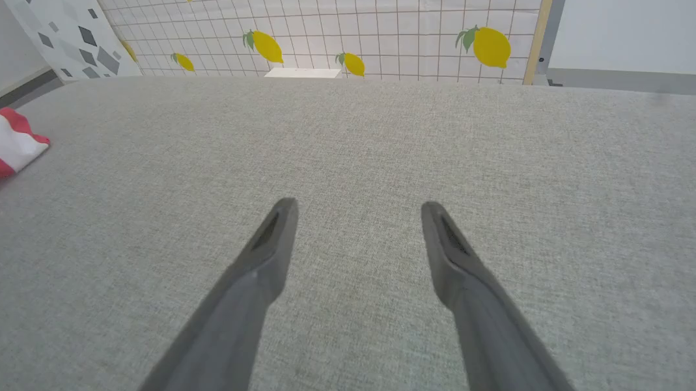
(1) Is the point at (x=241, y=92) further away from the camera than the point at (x=204, y=57)?
Solution: No.
(2) Is the point at (x=259, y=92) further away from the camera than the point at (x=258, y=311)?
Solution: Yes.
(3) Does the point at (x=463, y=116) lie farther from the camera than the point at (x=684, y=283)?
Solution: Yes.
(4) How far apart are the point at (x=204, y=57) and the point at (x=619, y=44) in real space, point to point? Round it. Tell me briefly.
Solution: Between the point at (x=204, y=57) and the point at (x=619, y=44), the distance is 1.13 m.
